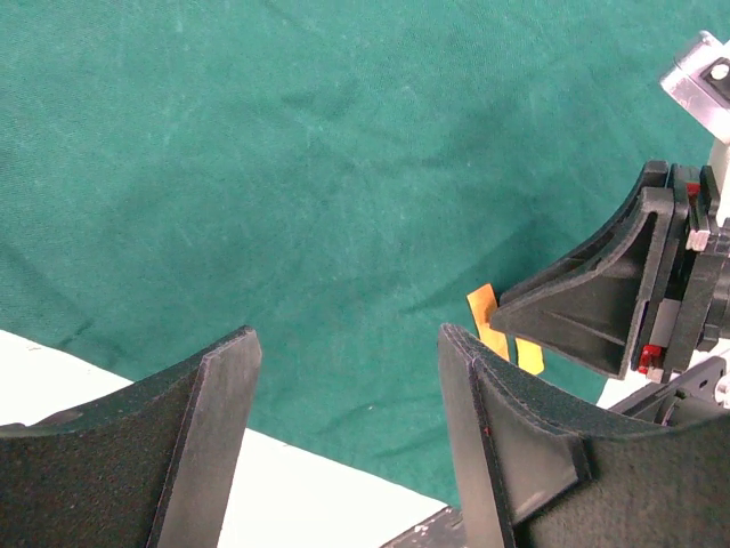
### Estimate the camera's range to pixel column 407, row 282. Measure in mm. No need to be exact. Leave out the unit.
260

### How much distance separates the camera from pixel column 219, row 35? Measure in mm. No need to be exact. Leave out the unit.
190

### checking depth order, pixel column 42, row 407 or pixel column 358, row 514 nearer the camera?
pixel column 42, row 407

